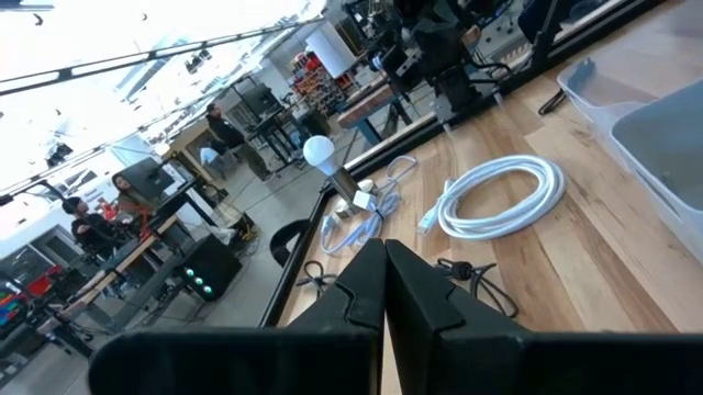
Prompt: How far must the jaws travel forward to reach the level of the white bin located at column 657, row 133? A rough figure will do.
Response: 17 cm more.

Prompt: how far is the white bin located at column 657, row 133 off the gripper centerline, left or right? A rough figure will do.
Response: That's 22 cm right.

